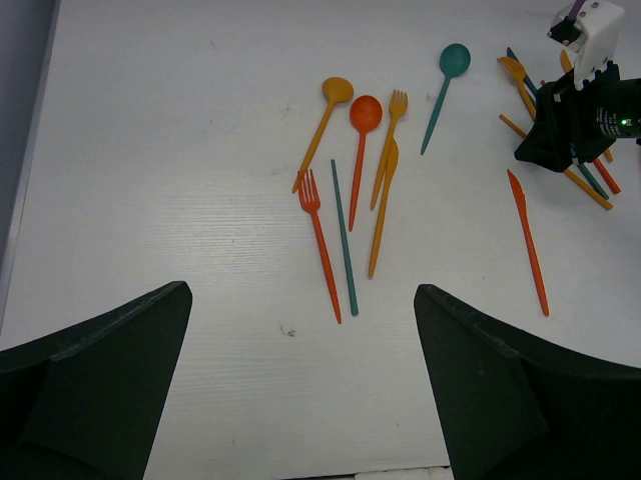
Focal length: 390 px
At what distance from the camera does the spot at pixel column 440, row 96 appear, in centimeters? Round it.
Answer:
Approximately 51 centimeters
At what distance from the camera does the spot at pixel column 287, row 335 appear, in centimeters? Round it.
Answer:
Approximately 41 centimeters
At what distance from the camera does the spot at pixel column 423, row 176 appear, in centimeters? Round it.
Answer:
Approximately 48 centimeters
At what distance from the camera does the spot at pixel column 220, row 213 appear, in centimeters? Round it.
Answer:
Approximately 44 centimeters
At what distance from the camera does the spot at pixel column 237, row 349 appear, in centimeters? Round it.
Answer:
Approximately 40 centimeters
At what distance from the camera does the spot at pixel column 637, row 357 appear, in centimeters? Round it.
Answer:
Approximately 45 centimeters
